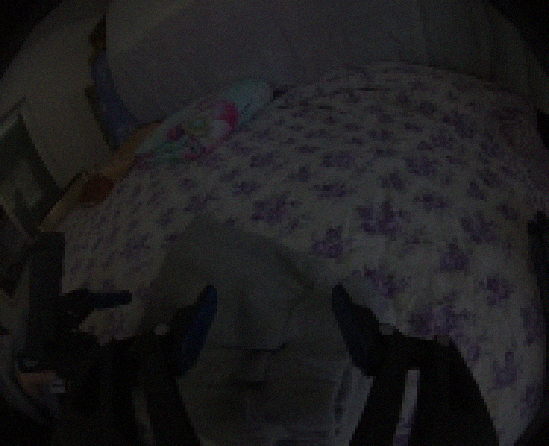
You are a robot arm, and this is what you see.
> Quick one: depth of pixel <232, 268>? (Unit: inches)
about 6.4 in
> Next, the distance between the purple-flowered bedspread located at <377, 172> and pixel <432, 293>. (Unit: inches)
about 8.7 in
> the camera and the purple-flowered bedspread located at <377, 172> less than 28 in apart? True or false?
true
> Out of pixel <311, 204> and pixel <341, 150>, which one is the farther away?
pixel <341, 150>
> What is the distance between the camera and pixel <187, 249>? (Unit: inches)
about 7.8 in
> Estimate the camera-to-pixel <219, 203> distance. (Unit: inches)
about 14.7 in
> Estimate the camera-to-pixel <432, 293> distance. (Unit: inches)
about 6.6 in
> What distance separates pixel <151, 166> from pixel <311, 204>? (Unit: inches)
about 25.8 in
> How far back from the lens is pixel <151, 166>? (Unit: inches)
about 25.9 in
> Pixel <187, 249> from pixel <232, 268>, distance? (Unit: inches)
about 2.6 in
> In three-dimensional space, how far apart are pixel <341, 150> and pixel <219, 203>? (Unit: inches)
about 10.2 in
